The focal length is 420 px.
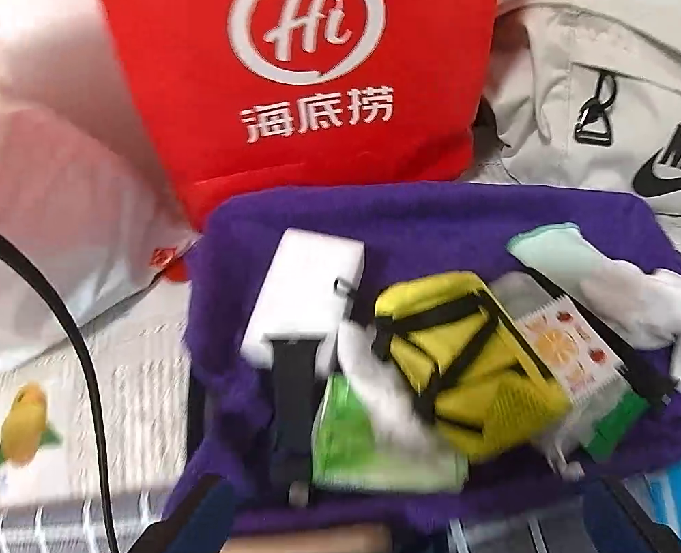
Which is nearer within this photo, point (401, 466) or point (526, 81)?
point (401, 466)

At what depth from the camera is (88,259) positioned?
0.814ft

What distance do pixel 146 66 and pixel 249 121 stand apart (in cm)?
8.0

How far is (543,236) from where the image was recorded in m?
0.278

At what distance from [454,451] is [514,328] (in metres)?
0.076

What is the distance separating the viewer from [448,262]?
285 mm

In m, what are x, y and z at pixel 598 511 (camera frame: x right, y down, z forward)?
(0.066, 0.059, 0.080)

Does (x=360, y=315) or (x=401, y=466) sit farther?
(x=360, y=315)

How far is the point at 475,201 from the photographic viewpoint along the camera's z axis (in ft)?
0.954

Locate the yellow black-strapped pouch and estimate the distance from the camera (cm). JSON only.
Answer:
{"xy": [468, 363], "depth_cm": 19.4}

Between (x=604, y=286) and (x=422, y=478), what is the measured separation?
0.170 m

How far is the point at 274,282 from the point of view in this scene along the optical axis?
22.9 cm

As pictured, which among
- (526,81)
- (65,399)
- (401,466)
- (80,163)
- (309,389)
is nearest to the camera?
(401,466)

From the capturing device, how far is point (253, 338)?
0.220m

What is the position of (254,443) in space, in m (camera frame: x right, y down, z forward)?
(-0.048, 0.086, 0.206)

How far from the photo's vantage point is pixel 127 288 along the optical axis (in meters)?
0.281

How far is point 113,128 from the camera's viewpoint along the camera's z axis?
26.6 cm

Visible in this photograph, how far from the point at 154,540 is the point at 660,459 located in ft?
0.752
